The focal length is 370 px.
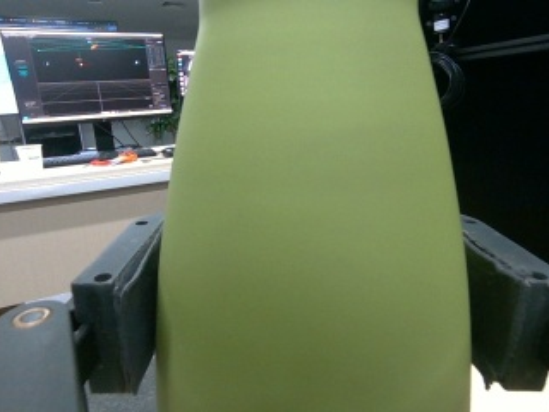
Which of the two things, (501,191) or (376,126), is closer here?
(376,126)

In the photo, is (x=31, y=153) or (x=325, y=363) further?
(x=31, y=153)

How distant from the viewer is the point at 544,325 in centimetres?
6.9

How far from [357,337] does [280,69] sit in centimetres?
4.6

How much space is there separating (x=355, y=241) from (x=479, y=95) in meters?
1.21

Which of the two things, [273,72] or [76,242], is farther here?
[76,242]

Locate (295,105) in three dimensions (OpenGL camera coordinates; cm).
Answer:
(0.4, 1.7, -6.3)

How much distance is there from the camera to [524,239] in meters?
1.07

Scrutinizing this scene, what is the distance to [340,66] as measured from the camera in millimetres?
64

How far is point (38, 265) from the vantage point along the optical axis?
48.78 inches

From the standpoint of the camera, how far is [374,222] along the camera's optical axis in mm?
61

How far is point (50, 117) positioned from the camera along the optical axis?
147.7cm

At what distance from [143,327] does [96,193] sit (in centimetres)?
130.9

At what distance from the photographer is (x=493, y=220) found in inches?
44.60

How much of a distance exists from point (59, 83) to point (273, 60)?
5.560ft

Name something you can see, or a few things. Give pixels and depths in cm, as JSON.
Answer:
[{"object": "green bottle", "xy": [313, 213], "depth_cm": 6.1}]

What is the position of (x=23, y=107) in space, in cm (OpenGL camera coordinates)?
(-98.0, 38.5, -143.7)

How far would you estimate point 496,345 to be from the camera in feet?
0.24
